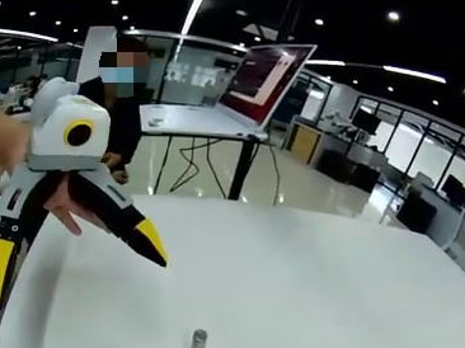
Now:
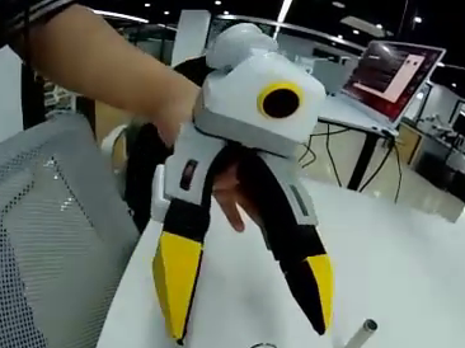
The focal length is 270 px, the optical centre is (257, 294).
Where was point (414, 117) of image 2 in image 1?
[314, 117]
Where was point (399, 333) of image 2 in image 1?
[261, 334]
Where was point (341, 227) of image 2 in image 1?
[204, 238]
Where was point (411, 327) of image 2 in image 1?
[275, 325]
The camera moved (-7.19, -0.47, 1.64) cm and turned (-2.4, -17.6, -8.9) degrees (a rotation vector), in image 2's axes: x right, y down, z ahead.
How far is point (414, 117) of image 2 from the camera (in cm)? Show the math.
In image 1: (314, 117)
Lens distortion: too large to triangulate
Depth ~ 390.3 cm
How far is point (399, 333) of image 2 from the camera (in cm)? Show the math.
In image 1: (261, 334)
Lens distortion: too large to triangulate
Depth ~ 27.6 cm
